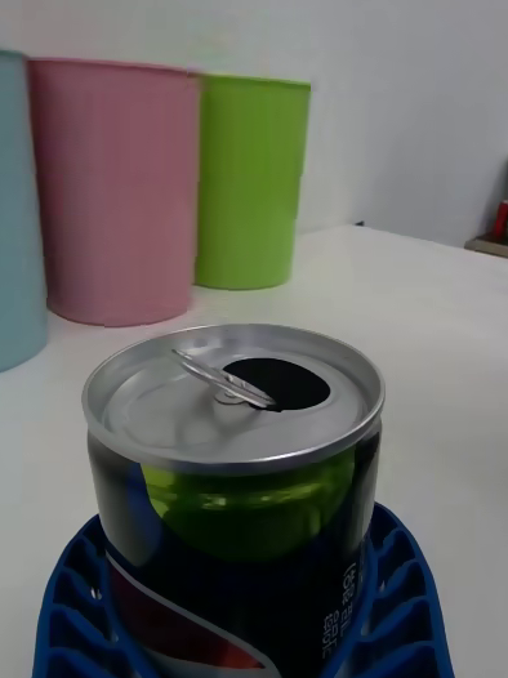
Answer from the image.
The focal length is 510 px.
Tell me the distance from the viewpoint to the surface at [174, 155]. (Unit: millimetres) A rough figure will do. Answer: 436
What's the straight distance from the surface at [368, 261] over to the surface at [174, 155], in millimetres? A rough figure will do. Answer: 385
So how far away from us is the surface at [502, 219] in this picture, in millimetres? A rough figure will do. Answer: 1509
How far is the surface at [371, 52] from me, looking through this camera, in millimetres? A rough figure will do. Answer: 833
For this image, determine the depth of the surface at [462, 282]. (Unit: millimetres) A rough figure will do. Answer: 674
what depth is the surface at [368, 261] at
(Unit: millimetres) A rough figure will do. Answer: 739
